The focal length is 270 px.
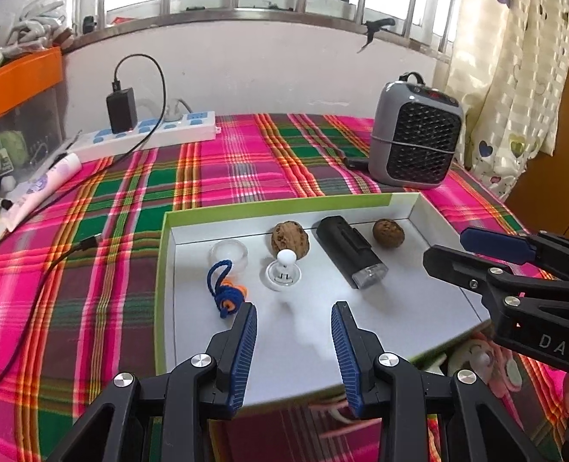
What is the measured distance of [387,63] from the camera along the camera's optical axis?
0.514m

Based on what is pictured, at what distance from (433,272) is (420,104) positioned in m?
0.203

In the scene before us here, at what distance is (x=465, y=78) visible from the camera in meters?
0.495

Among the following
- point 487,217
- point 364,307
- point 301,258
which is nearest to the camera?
point 364,307

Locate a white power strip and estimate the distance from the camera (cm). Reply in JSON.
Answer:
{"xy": [190, 129], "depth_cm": 35.4}

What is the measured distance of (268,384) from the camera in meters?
0.137

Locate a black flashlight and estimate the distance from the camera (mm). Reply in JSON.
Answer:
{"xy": [349, 250], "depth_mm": 195}

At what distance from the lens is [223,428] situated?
11.5cm

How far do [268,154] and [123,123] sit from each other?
23.7 cm

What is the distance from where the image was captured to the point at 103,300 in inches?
6.48

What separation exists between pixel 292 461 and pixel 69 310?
19.2 cm

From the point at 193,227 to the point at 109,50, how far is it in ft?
1.571

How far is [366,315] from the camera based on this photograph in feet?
0.579

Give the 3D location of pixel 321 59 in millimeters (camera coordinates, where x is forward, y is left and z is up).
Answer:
(489, -78, 375)

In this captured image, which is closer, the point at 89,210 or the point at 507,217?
the point at 89,210

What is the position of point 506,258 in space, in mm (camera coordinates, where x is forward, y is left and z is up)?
(129, -147, -16)

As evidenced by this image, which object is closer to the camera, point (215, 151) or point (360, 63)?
point (215, 151)

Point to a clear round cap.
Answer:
(229, 252)

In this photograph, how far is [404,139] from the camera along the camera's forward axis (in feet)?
0.871

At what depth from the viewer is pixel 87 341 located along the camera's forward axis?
0.453 feet
